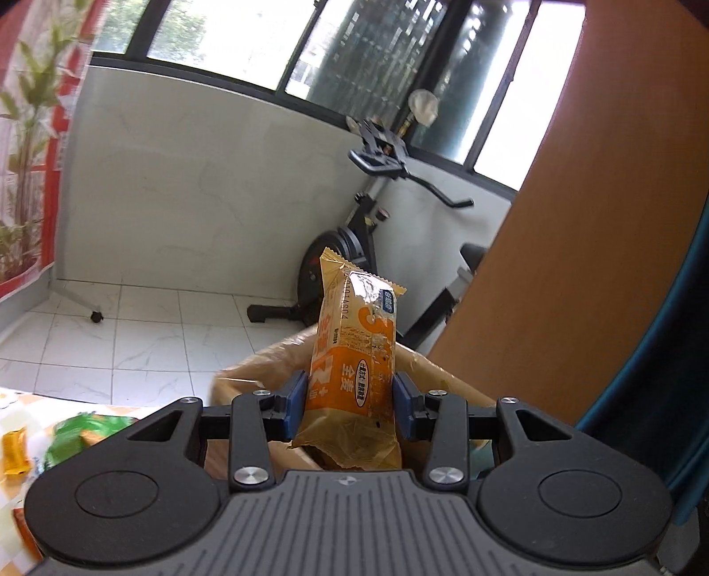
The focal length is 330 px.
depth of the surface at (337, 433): 0.4 ft
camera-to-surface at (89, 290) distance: 3.8 ft
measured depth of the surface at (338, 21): 4.1 ft
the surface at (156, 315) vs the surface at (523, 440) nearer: the surface at (523, 440)
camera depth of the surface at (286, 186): 4.8 ft
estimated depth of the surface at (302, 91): 4.6 ft
